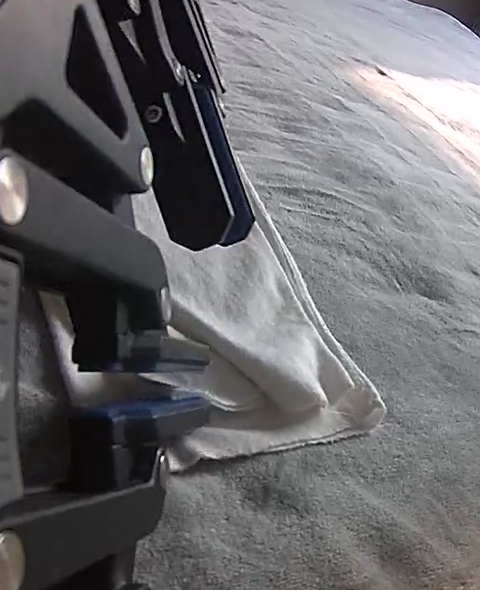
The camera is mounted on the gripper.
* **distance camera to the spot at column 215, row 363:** 18.4 centimeters
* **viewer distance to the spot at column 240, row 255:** 24.3 centimeters
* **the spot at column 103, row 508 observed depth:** 7.6 centimeters
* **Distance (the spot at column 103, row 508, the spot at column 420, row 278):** 24.5 centimeters
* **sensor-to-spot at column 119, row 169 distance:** 9.0 centimeters
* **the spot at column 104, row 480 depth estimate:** 8.9 centimeters
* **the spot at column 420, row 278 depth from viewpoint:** 29.6 centimeters
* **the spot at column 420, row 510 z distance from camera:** 16.5 centimeters
